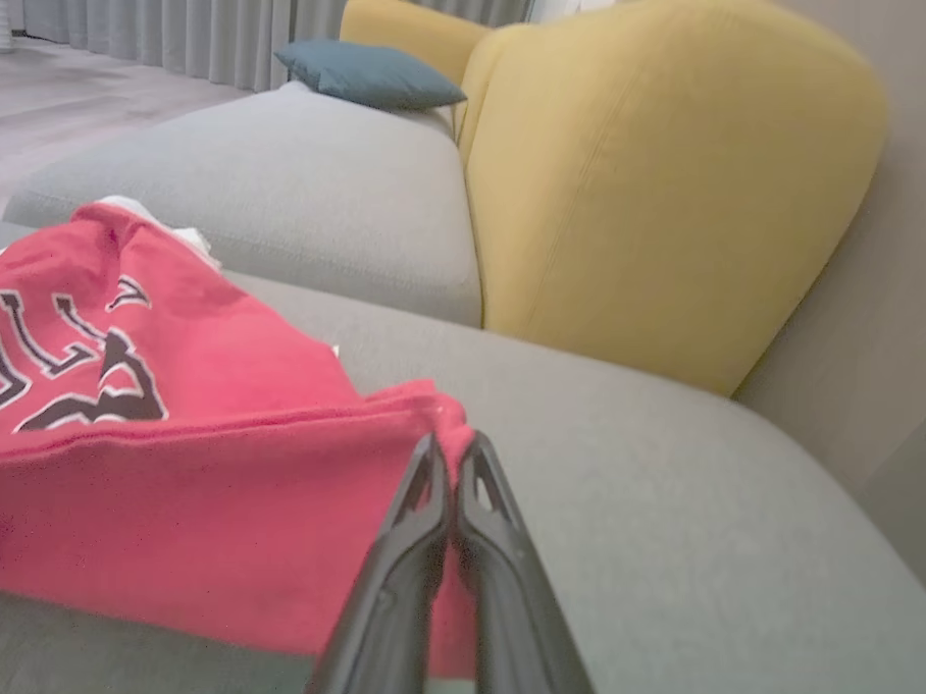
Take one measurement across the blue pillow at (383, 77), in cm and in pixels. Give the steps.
Actual size ≈ 59.9 cm
Endpoints: (277, 56), (464, 94)
Apparent size = √((464 − 277)² + (94 − 56)²) = 191 px
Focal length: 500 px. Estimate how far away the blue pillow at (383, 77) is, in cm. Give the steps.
Distance = focal length × actual size ÷ apparent size = 500 × 59.9 ÷ 191 = 156.8 cm
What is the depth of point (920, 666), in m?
0.257
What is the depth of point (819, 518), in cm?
34.5
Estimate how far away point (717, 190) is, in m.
0.462
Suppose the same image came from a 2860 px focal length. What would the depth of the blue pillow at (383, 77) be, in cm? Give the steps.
Distance = focal length × actual size ÷ apparent size = 2860 × 59.9 ÷ 191 = 896.9 cm
